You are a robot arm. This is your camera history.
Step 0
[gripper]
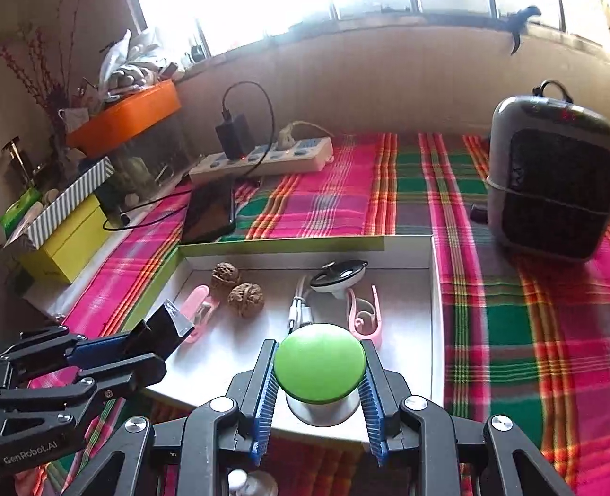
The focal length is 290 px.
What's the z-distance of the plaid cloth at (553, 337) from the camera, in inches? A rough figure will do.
About 6 inches.

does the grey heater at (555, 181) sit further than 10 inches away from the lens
No.

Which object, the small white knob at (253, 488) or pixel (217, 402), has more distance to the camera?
The small white knob at (253, 488).

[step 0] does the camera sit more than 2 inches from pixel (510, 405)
Yes.

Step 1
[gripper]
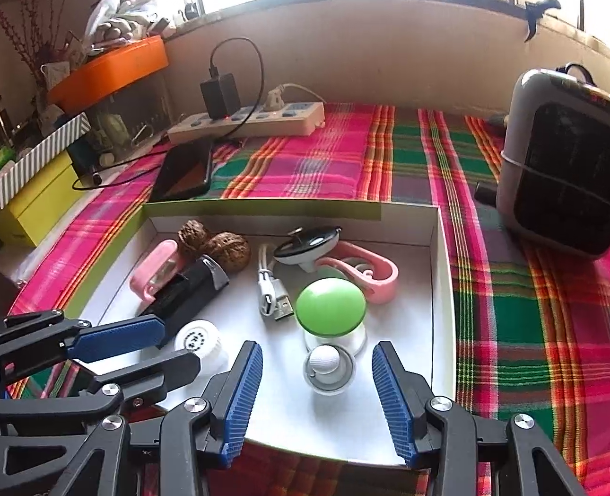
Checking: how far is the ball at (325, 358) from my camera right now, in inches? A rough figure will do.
About 5 inches.

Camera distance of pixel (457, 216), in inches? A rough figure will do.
About 8 inches.

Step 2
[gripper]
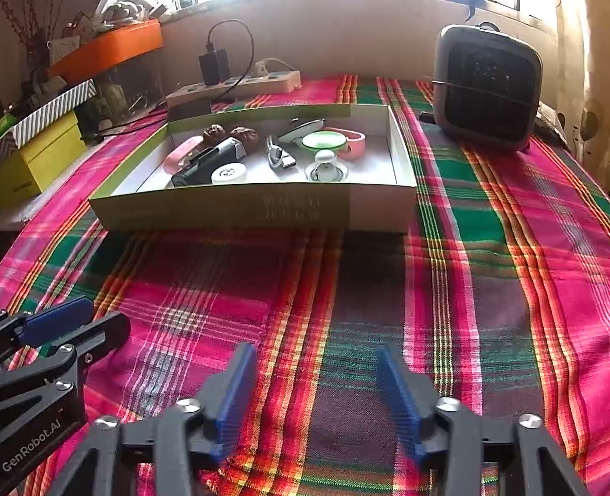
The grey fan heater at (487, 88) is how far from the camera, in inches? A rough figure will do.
About 9 inches.

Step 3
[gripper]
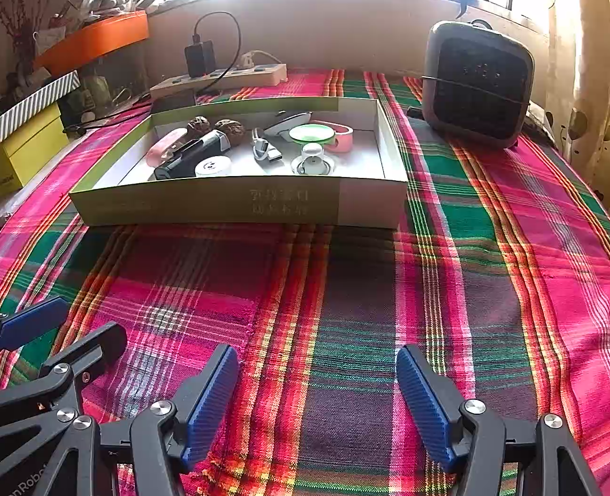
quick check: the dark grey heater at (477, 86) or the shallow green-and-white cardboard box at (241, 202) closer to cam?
The shallow green-and-white cardboard box.

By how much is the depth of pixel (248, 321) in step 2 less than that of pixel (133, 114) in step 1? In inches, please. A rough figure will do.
13 inches.

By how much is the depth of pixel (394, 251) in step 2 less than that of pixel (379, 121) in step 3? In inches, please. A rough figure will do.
3 inches.

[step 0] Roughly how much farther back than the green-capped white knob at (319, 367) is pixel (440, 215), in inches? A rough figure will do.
About 7 inches.

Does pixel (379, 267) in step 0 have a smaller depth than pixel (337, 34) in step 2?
Yes.

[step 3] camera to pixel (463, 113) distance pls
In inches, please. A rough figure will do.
About 10 inches.

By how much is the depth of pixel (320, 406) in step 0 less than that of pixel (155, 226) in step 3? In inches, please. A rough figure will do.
3 inches.

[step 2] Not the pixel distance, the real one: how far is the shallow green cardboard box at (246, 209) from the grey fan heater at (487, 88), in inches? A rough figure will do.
About 10 inches.

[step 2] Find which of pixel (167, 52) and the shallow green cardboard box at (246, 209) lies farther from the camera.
Pixel (167, 52).

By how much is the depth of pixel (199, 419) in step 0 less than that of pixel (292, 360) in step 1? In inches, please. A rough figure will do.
3 inches.

